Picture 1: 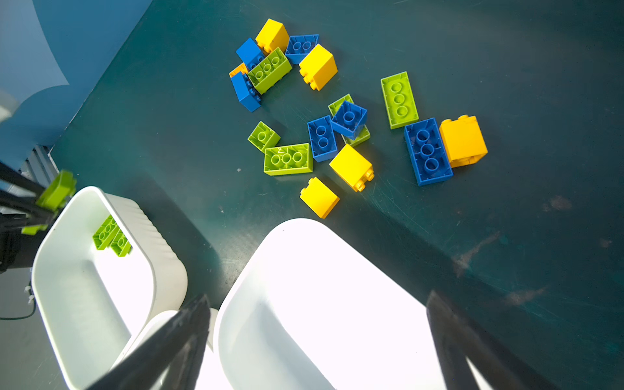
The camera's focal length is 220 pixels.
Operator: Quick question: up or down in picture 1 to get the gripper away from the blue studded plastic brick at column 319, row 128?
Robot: Down.
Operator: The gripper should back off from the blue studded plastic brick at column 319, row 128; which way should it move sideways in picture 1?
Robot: Left.
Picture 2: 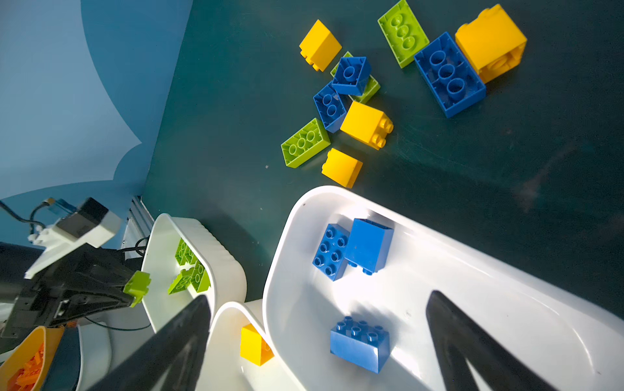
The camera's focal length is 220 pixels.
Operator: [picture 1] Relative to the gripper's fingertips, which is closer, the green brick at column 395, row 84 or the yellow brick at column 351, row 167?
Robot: The yellow brick.
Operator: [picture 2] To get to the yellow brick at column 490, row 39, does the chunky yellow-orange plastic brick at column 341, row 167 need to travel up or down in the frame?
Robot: Up.
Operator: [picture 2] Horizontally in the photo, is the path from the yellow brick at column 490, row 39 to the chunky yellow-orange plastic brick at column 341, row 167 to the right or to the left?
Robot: Left.
